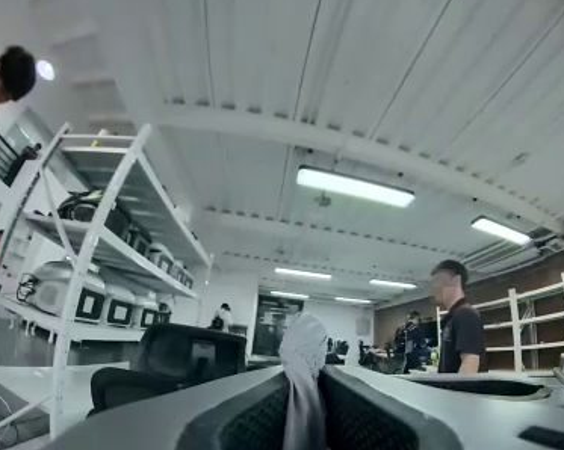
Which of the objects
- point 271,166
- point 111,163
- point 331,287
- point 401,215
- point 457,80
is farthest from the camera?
point 331,287

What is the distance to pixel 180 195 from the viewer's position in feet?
9.391

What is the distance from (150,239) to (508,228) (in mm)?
3800

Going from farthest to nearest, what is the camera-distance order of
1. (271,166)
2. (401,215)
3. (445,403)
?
(401,215), (271,166), (445,403)

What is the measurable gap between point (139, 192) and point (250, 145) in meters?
1.300

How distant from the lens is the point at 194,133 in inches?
90.12

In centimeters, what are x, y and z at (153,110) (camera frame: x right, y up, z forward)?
(-114.1, 102.1, 184.8)

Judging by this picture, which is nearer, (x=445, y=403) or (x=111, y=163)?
(x=445, y=403)

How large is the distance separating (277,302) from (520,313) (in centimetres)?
505.7

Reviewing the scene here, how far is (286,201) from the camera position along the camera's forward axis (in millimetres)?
3235

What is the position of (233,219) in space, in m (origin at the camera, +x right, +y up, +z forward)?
(-0.785, 0.092, 3.718)

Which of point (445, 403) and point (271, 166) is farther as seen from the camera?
point (271, 166)

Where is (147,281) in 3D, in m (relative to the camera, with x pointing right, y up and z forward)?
(-1.259, -0.495, 1.955)

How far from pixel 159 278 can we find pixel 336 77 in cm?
197.1

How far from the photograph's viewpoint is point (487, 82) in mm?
1195

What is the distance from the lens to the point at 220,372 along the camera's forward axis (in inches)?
23.17

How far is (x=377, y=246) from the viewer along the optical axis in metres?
3.863

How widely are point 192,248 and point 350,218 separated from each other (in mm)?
2238

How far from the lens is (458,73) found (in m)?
1.240

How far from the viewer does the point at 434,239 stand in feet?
11.343

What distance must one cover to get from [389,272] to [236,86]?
460.6 centimetres

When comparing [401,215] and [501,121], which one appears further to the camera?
[401,215]

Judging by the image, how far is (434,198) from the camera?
2533 millimetres
